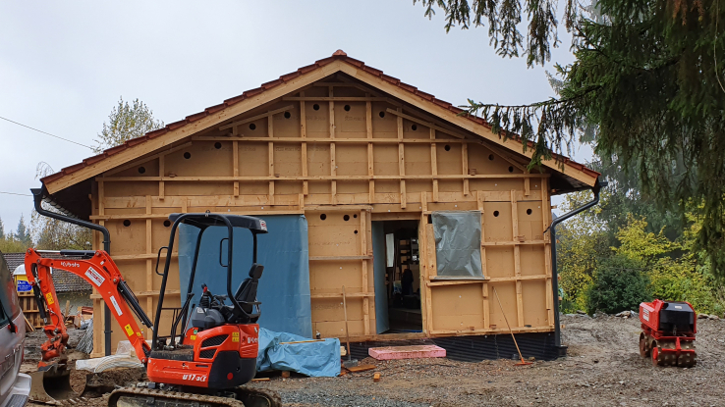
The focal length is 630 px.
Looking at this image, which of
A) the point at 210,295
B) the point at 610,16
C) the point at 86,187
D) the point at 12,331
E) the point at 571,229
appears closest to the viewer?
the point at 12,331

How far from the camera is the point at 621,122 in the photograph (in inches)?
235

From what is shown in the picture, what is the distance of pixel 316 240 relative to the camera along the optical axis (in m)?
11.6

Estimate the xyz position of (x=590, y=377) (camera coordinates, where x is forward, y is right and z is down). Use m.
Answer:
(10.27, 3.66, 2.79)

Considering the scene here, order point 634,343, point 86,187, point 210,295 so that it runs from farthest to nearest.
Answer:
point 634,343 → point 86,187 → point 210,295

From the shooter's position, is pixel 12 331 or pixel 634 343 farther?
pixel 634 343

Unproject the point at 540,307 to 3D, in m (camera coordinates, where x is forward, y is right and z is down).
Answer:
(12.11, 3.38, 1.97)

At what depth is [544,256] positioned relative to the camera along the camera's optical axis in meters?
12.1

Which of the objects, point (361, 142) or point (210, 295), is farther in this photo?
point (361, 142)

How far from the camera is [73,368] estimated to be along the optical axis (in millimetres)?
9361

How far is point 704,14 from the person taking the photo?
4.65 meters

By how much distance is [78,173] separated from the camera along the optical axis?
10121 millimetres

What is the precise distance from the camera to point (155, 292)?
35.4 ft

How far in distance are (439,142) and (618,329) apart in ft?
26.6

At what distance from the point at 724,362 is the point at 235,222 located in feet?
31.1

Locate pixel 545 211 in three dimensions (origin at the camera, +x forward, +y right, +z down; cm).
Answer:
(1213, 349, 15)

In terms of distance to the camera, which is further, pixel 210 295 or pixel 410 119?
pixel 410 119

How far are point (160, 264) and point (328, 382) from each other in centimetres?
356

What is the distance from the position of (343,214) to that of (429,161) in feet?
6.44

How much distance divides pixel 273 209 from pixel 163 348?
4.61 metres

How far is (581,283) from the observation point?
2681cm

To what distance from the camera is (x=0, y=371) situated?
390 cm

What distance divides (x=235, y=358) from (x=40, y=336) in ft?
43.2
